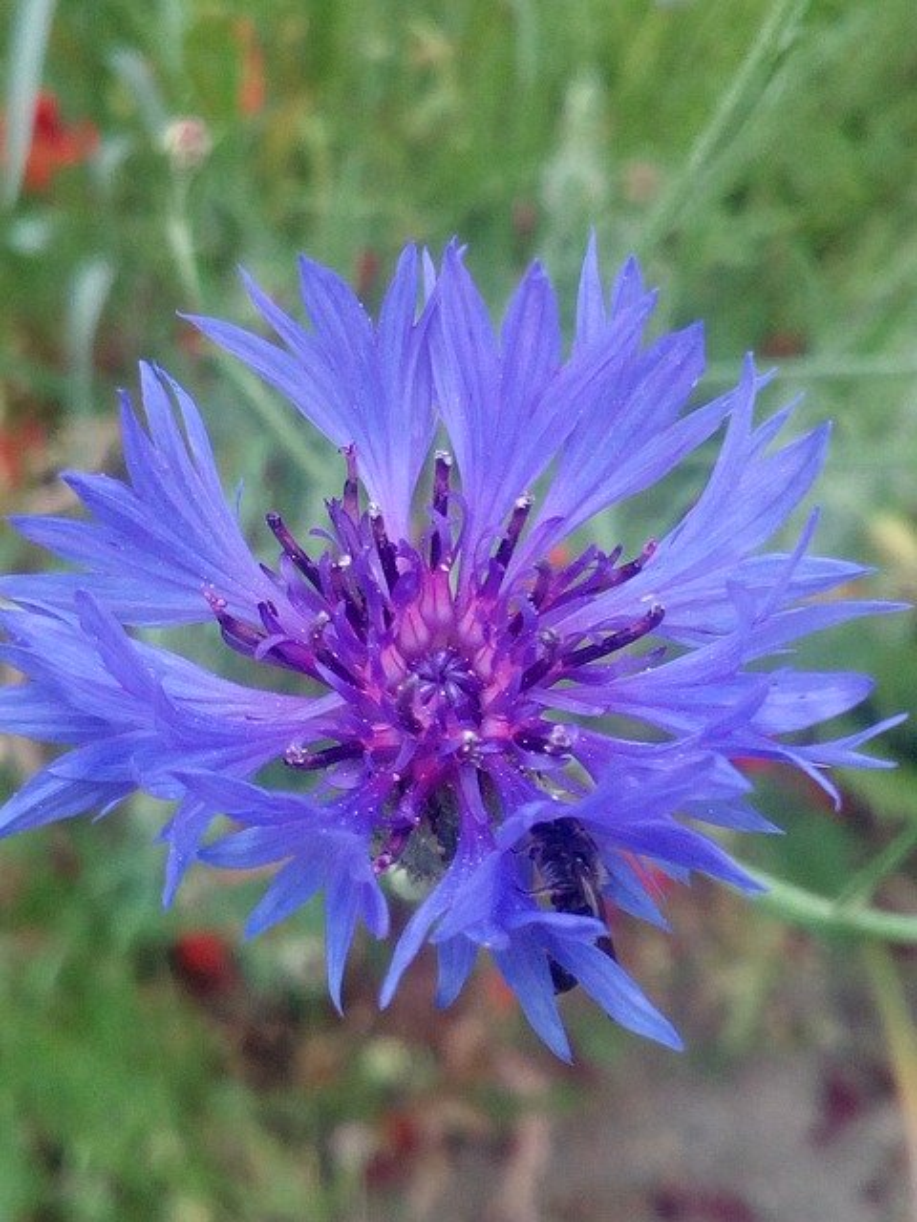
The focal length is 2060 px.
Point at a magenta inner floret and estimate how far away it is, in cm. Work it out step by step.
Location: (432, 653)
Edge pixels: (222, 627), (604, 676)
Span in pixels = sqrt((604 - 222)^2 + (676 - 627)^2) = 385 px
Physical span: about 1.9 cm
Distance = focal length * physical span / span in pixels = 2060 * 1.9 / 385 = 10.2 cm
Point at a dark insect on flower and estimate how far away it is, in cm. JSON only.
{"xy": [570, 881], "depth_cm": 9.4}
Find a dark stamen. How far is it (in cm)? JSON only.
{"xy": [440, 505], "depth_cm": 10.6}
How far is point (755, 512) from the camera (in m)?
0.10
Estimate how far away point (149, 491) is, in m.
0.10
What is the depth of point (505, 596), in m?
0.11
